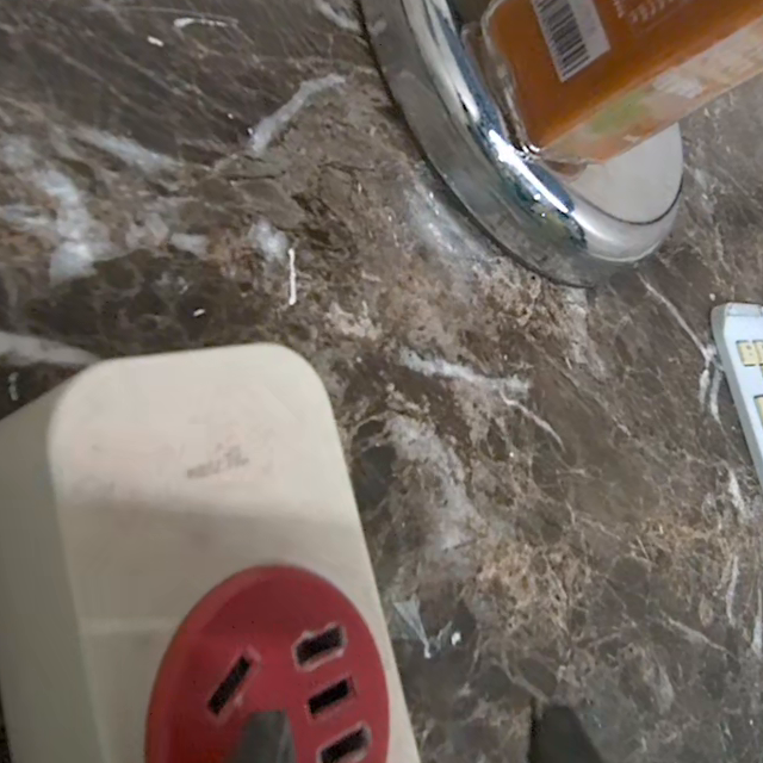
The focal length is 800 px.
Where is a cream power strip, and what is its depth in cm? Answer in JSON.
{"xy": [166, 520], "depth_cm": 10.4}
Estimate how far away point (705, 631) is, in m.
0.239
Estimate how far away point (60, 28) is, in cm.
15.2
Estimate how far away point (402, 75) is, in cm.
21.2
